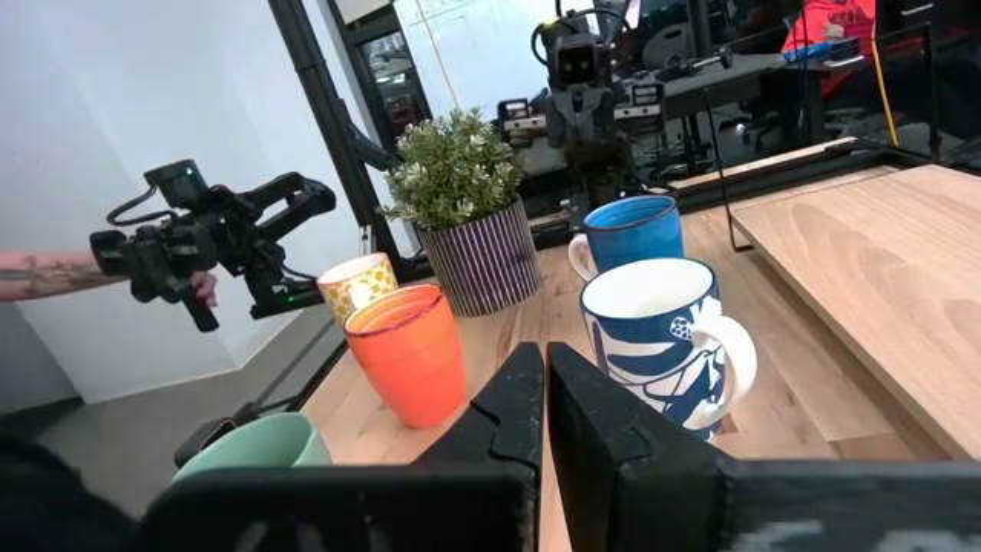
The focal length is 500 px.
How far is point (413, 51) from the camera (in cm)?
288.6
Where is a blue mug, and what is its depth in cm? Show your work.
Location: (676, 351)
Opposite edges: (598, 276), (748, 388)
Apparent size = √((748 − 598)² + (388 − 276)²) = 187 px
True size ≈ 11.5 cm
Depth = focal length × true size ÷ apparent size = 500 × 11.5 ÷ 187 = 30.7 cm
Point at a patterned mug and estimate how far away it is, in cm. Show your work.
Location: (356, 282)
Opposite edges: (327, 302), (389, 262)
Apparent size = √((389 − 327)² + (302 − 262)²) = 74 px
True size ≈ 8.1 cm
Depth = focal length × true size ÷ apparent size = 500 × 8.1 ÷ 74 = 54.7 cm
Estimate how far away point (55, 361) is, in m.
2.736
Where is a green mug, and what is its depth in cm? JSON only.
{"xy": [278, 442], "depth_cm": 31.9}
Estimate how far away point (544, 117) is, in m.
0.555
